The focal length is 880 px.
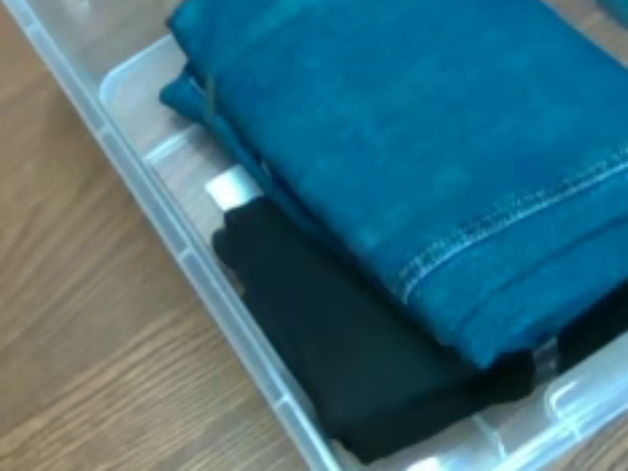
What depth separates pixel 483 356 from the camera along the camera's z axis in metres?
0.372

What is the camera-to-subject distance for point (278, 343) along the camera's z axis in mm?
438

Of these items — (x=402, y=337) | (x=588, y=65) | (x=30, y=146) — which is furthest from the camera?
(x=30, y=146)

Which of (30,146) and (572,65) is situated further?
(30,146)

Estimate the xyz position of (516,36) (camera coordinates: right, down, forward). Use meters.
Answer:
(0.100, -0.100, 0.464)

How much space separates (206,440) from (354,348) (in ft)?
0.372

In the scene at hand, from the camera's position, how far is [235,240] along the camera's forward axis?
0.483m

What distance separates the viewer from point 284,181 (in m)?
0.455

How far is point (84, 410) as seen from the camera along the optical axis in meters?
0.492

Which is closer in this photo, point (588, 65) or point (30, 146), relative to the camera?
point (588, 65)

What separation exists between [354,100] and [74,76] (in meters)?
0.141

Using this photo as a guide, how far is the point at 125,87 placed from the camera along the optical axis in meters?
0.579

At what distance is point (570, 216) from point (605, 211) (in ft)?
0.051

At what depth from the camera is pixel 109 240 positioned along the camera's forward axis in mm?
539

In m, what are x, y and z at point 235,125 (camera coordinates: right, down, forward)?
(-0.044, -0.059, 0.480)

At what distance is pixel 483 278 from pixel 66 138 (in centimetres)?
31.9

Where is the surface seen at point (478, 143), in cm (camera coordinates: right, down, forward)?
(7.6, -4.2, 42.9)

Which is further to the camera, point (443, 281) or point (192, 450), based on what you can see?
point (192, 450)

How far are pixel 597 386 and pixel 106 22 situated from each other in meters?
0.366

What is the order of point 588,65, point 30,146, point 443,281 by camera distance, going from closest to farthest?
point 443,281 → point 588,65 → point 30,146

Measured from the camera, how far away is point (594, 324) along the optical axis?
0.405 m

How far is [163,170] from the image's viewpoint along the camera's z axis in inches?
21.66

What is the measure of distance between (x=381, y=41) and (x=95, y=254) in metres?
0.214
